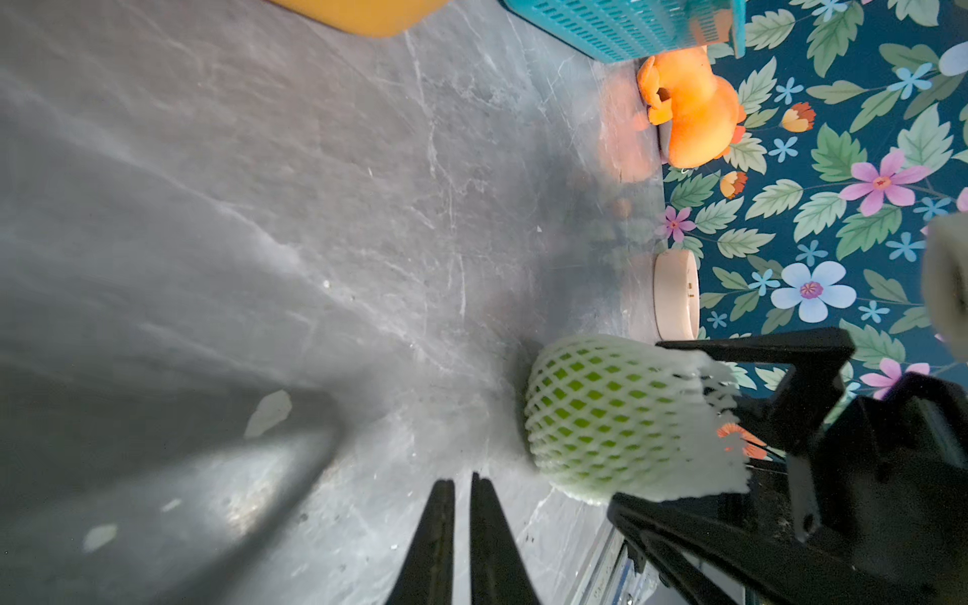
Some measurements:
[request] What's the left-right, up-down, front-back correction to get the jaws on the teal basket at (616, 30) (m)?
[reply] 0.105 to the right, 0.142 up, 0.230 forward
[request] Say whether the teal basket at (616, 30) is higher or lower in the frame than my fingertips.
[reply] higher
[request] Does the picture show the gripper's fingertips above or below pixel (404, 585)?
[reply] above
